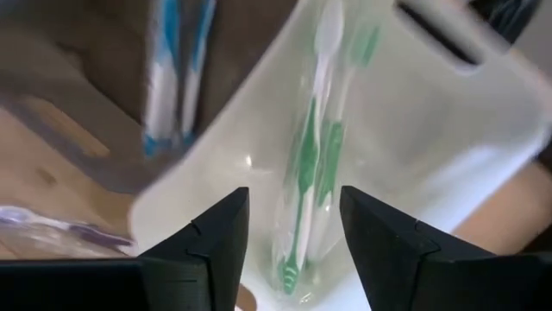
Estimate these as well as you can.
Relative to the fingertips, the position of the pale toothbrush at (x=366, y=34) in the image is higher.
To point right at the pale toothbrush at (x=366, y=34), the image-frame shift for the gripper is up.
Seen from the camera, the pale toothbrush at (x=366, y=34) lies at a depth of 15.8cm.
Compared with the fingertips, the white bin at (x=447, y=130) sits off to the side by 11.9cm right.
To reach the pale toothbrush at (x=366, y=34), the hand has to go right.
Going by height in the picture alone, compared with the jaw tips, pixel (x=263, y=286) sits lower.
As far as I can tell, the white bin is 20.8cm from the camera.
